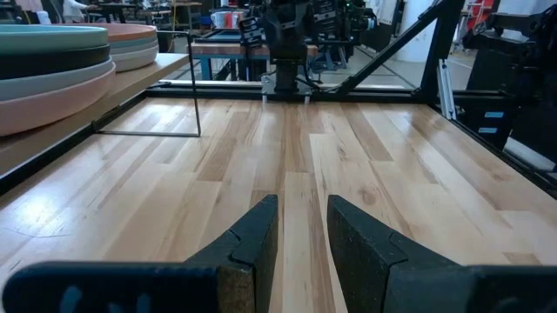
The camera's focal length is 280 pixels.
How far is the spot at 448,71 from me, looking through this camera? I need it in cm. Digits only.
66.5
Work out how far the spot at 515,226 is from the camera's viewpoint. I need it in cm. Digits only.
32.5
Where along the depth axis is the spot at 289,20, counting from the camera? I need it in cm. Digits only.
51.3
